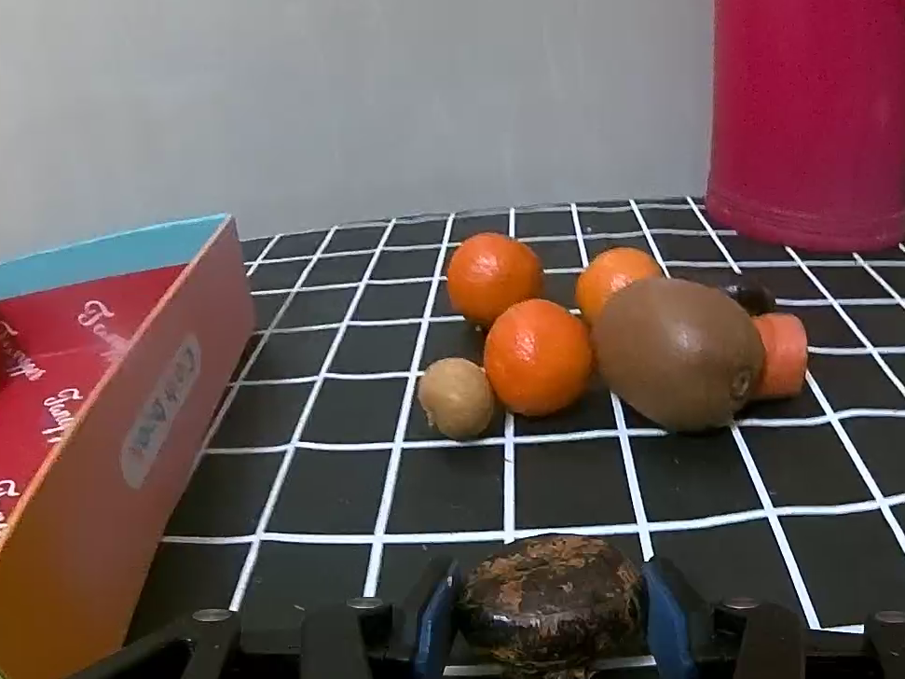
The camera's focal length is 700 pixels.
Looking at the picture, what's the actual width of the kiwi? approximately 59 mm
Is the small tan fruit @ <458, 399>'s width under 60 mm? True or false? true
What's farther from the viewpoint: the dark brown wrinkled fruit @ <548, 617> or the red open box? the red open box
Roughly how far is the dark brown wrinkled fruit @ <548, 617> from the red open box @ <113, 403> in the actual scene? approximately 140 mm
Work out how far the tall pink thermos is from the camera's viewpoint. approximately 303 mm
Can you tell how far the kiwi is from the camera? approximately 220 mm
